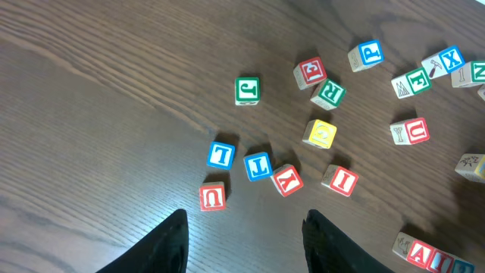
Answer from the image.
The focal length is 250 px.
If a pan meant to centre the cube @ 327,97 went the wrong way, which edge of the view would the cube @ 327,97 drift toward, right or left?
right

From the camera's view, which of the two is not the rightmost: the cube @ 327,97 or the blue block @ 223,151?
the blue block

